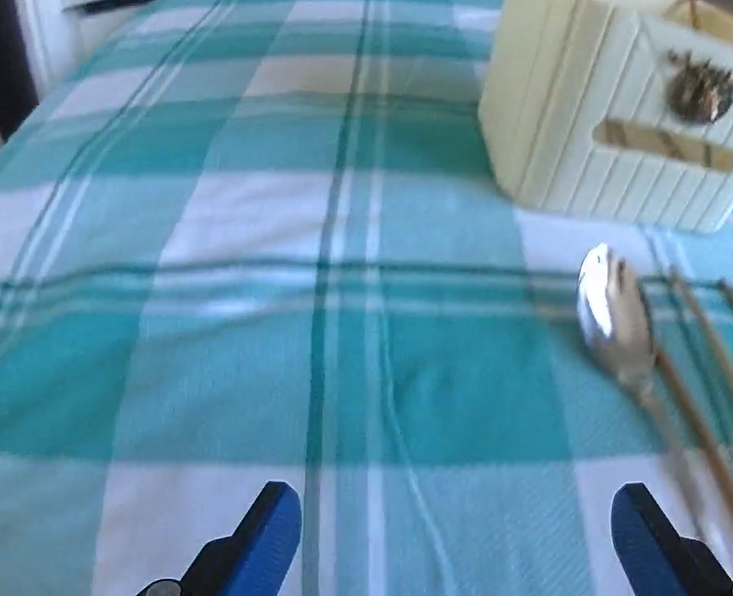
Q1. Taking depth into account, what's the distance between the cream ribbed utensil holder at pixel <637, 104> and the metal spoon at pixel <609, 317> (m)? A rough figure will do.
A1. 0.11 m

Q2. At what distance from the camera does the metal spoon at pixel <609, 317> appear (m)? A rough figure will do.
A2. 0.20 m

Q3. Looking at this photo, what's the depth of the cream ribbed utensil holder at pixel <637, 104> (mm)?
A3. 206 mm

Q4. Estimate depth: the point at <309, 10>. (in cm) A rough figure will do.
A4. 48 cm

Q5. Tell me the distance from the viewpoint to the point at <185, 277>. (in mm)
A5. 225 mm

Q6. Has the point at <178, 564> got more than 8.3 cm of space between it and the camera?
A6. yep

